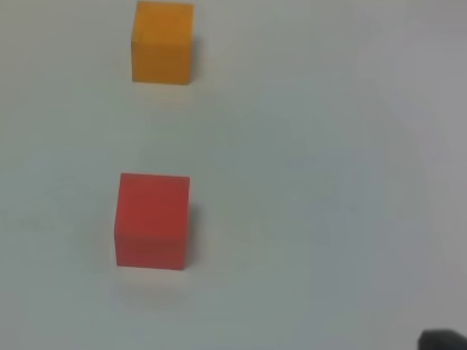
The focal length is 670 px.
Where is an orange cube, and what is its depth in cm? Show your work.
Position in the image: (162, 41)
Edge pixels: (159, 82), (164, 2)
Size in the image = sqrt((164 - 159)^2 + (82 - 2)^2) = 80 px
True size ≈ 5.4 cm
Distance from the camera = focal length * true size / size in the image = 670 * 5.4 / 80 = 45.2 cm
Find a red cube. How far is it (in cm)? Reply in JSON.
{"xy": [153, 220], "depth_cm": 36.8}
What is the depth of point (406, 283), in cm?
39.5
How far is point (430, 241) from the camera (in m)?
0.411
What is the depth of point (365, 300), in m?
0.388
